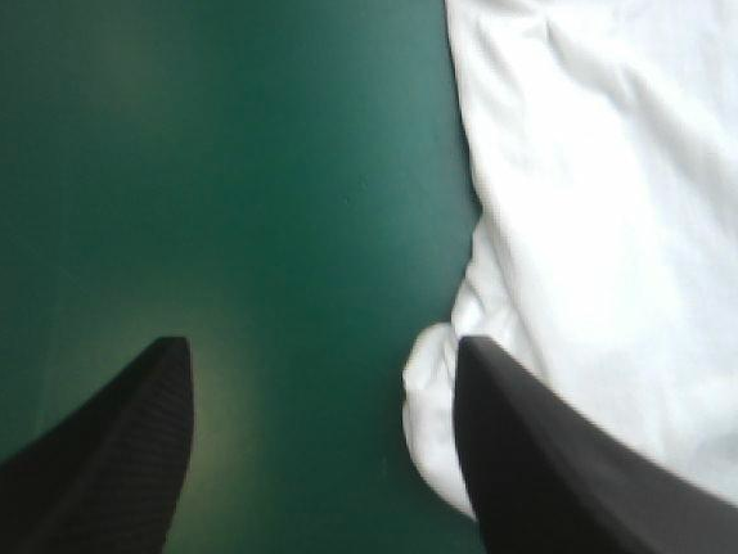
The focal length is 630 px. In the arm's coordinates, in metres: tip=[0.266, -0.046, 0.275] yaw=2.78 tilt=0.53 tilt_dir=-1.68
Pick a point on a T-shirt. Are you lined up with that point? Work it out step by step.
T-shirt: pixel (597, 194)
Going straight down, the gripper lands at: (385, 333)
Offset right in the image: about 0.107 m
Offset up in the image: about 0.065 m
Image right, in the arm's axes = (cos(yaw), sin(yaw)) = (cos(2.78), sin(2.78)) = (-0.935, 0.354)
Image up, in the arm's axes = (-sin(yaw), cos(yaw)) = (-0.354, -0.935)
Move = offset right * image right + offset up * image up = 0.107 * (-0.935, 0.354) + 0.065 * (-0.354, -0.935) = (-0.123, -0.023) m
New position = tip + move = (0.266, -0.046) + (-0.123, -0.023) = (0.143, -0.069) m
Distance to move = sqrt((-0.123)^2 + (-0.023)^2) = 0.125 m
Lined up (within 0.02 m)? 0.125 >= 0.02, so no
